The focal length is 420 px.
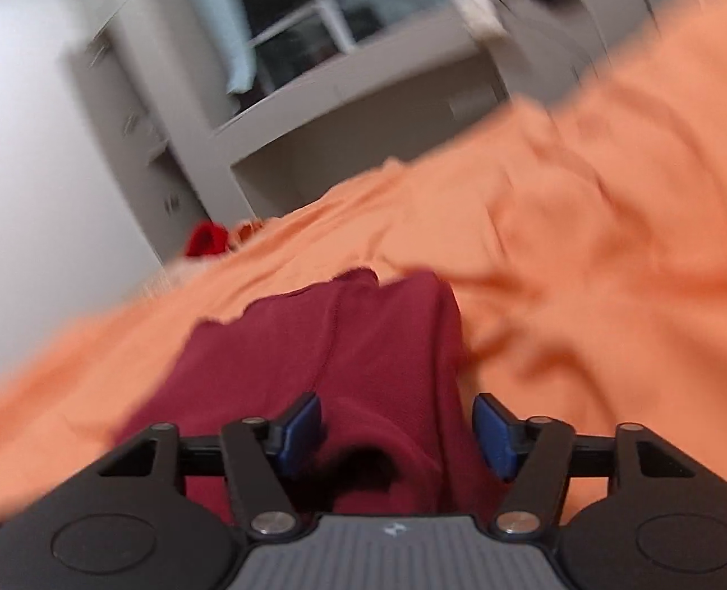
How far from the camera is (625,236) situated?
233 millimetres

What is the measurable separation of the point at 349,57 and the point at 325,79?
0.15 m

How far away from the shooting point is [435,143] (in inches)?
85.89

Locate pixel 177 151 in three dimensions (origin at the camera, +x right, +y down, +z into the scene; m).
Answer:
(-1.020, -0.780, 2.016)

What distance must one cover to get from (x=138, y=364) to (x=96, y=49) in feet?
8.12

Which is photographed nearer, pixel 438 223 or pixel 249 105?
pixel 438 223

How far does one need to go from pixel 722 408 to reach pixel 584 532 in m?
0.11

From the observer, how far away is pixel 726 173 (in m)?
0.21

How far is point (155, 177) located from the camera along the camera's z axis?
2173 millimetres

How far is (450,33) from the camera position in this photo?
142.3 cm

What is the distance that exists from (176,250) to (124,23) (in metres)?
1.41

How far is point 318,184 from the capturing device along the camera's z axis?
247.8cm

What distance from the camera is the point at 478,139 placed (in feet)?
1.88

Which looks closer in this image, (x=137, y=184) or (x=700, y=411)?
(x=700, y=411)

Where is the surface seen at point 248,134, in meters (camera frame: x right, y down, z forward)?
(-0.572, -0.782, 1.879)

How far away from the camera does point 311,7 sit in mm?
2063

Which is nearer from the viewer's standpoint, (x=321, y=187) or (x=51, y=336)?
(x=51, y=336)

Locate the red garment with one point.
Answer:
(336, 356)
